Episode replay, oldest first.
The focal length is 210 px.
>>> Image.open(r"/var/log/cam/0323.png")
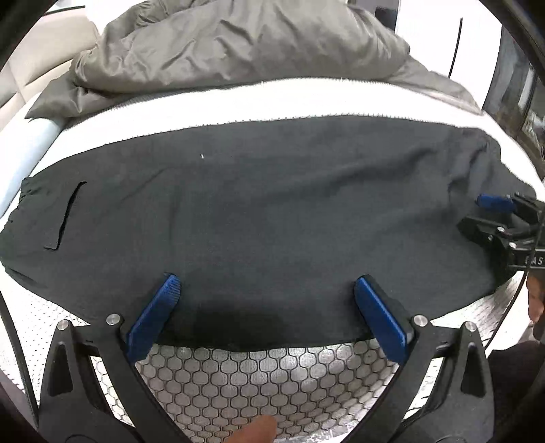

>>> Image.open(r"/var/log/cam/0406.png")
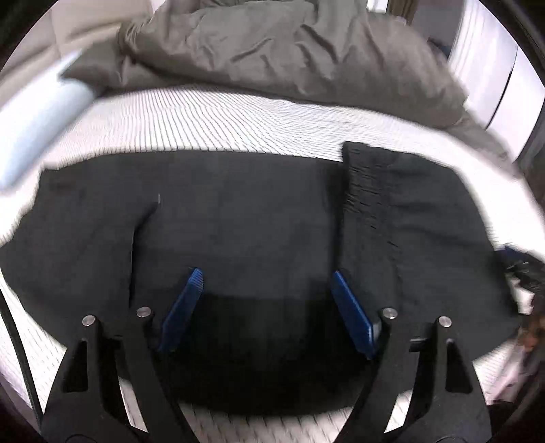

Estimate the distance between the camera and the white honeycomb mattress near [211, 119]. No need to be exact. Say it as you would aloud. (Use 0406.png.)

thirty-two centimetres

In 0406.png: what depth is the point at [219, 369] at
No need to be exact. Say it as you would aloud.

nine centimetres

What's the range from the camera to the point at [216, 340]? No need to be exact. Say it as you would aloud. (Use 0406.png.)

ten centimetres

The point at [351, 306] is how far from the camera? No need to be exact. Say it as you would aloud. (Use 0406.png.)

eight centimetres

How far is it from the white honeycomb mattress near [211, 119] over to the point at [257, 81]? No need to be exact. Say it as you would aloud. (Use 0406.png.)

fifteen centimetres

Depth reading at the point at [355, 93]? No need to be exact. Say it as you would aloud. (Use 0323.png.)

forty centimetres

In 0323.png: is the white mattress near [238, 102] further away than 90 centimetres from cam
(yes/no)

no

